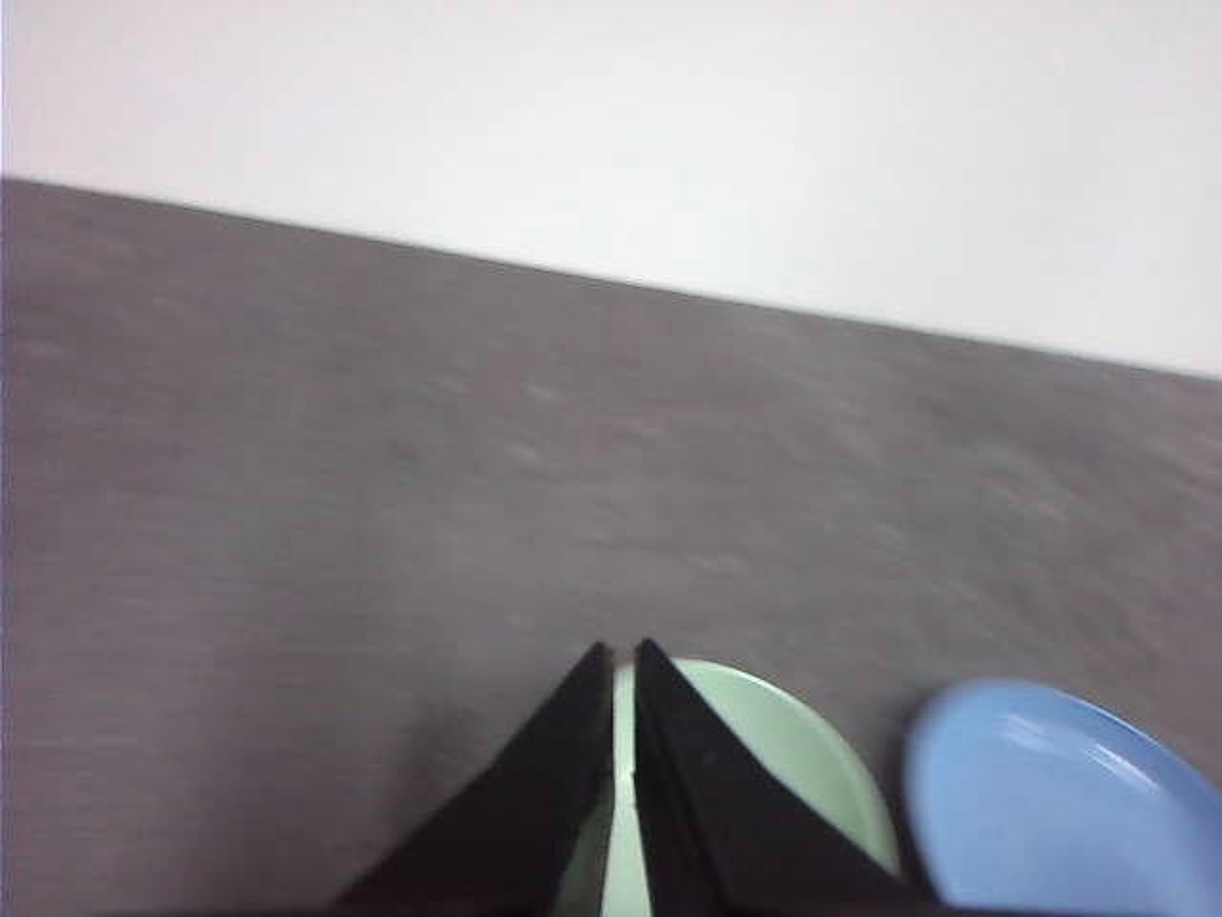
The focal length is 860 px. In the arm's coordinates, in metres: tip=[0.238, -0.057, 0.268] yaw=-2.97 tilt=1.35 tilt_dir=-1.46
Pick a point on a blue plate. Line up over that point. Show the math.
Blue plate: at (1060, 805)
Spot straight below the gripper: below the picture
Offset right in the picture ≈ 0.292 m
Offset up in the picture ≈ 0.188 m
Picture right, in the arm's axes = (cos(yaw), sin(yaw)) = (cos(-2.97), sin(-2.97)) = (-0.985, -0.171)
Picture up, in the arm's axes = (-sin(yaw), cos(yaw)) = (0.171, -0.985)
Move = offset right * picture right + offset up * picture up = 0.292 * (-0.985, -0.171) + 0.188 * (0.171, -0.985) = (-0.255, -0.235) m
Goal = tip + move = (0.238, -0.057) + (-0.255, -0.235) = (-0.017, -0.292) m
Length of the move = sqrt((-0.255)^2 + (-0.235)^2) = 0.347 m
Already lined up (within 0.02 m)? 0.347 >= 0.02, so no
